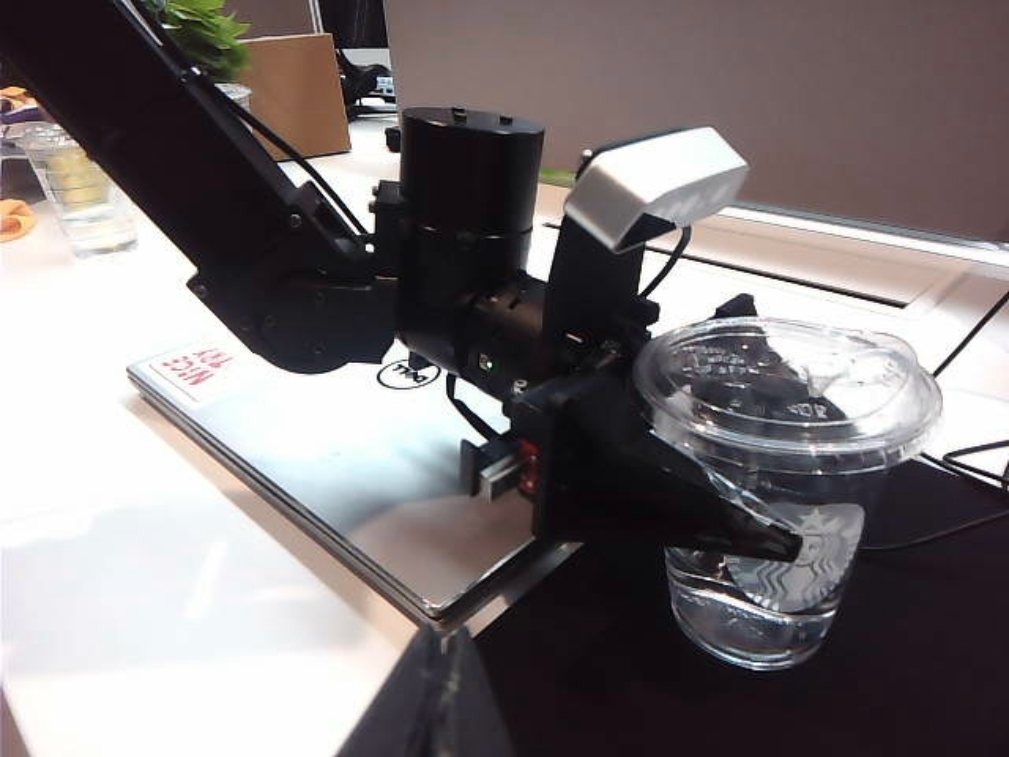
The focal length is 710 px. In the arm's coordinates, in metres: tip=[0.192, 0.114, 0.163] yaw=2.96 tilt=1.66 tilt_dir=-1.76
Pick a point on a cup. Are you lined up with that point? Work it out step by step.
Cup: at (796, 417)
Where the gripper would land, going straight down: below the image
Error right in the image ≈ 0.090 m
Error up in the image ≈ 0.116 m
Image right, in the arm's axes = (cos(yaw), sin(yaw)) = (cos(2.96), sin(2.96)) = (-0.984, 0.181)
Image up, in the arm's axes = (-sin(yaw), cos(yaw)) = (-0.181, -0.984)
Move = error right × image right + error up × image up = 0.090 × (-0.984, 0.181) + 0.116 × (-0.181, -0.984) = (-0.110, -0.098) m
Goal = tip + move = (0.192, 0.114) + (-0.110, -0.098) = (0.082, 0.016) m
Length of the move = √((-0.110)² + (-0.098)²) = 0.147 m
Lined up (within 0.02 m)? 0.147 ≥ 0.02, so no
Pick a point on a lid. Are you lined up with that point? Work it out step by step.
Lid: at (754, 393)
Where the gripper would land, going straight down: below the image
Error right in the image ≈ 0.081 m
Error up in the image ≈ 0.130 m
Image right, in the arm's axes = (cos(yaw), sin(yaw)) = (cos(2.96), sin(2.96)) = (-0.984, 0.181)
Image up, in the arm's axes = (-sin(yaw), cos(yaw)) = (-0.181, -0.984)
Move = error right × image right + error up × image up = 0.081 × (-0.984, 0.181) + 0.130 × (-0.181, -0.984) = (-0.103, -0.113) m
Goal = tip + move = (0.192, 0.114) + (-0.103, -0.113) = (0.089, 0.001) m
Length of the move = √((-0.103)² + (-0.113)²) = 0.153 m
Lined up (within 0.02 m)? 0.153 ≥ 0.02, so no
